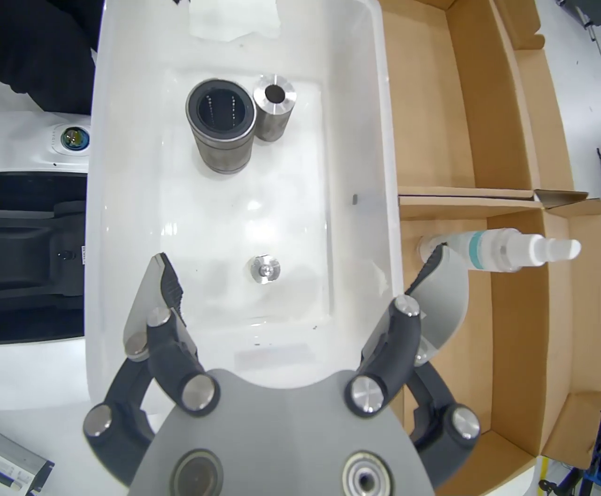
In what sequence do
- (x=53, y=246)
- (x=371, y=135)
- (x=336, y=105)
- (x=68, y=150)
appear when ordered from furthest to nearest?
1. (x=53, y=246)
2. (x=68, y=150)
3. (x=336, y=105)
4. (x=371, y=135)

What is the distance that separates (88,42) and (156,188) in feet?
1.321

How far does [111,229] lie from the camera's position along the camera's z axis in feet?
0.448

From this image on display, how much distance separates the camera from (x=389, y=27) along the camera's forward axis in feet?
0.936

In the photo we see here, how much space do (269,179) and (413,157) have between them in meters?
0.187

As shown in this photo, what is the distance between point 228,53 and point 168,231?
0.604 ft

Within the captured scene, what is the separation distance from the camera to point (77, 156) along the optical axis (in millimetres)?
381

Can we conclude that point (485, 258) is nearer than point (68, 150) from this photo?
Yes

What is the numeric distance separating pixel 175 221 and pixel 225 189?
5.7cm

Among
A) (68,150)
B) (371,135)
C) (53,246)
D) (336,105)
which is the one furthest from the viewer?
(53,246)

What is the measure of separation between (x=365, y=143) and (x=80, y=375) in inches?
24.20

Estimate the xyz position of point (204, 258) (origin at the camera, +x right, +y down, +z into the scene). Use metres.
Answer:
(-0.088, 0.021, 0.221)

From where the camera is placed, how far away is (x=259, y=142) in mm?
240

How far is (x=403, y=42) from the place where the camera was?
28.9cm

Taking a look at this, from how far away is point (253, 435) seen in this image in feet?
0.161

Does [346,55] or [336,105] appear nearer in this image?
[346,55]

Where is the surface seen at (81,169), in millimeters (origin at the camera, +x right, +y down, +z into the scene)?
(-386, -122, 389)

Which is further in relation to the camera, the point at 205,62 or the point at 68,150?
the point at 68,150

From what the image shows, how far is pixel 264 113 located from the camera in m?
0.197

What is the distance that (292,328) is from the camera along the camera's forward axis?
238 mm

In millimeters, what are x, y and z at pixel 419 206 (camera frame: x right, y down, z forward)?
(118, -28, 207)

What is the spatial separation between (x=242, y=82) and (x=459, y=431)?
1.005ft

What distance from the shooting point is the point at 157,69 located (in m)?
0.218
